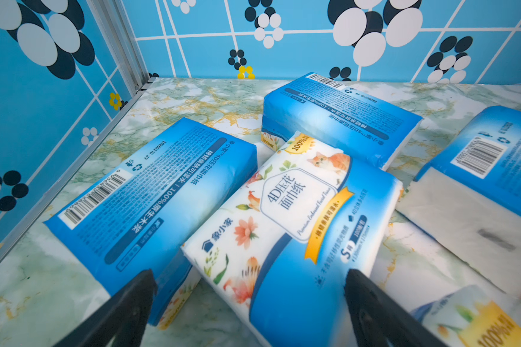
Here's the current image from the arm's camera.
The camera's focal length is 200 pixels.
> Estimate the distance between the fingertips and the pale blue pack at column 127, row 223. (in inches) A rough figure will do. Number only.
3
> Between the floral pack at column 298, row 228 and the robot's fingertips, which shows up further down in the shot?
the robot's fingertips
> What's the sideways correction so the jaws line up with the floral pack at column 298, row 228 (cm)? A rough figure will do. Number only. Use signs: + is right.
+3
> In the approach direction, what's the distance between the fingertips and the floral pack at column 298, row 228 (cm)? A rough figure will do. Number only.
3
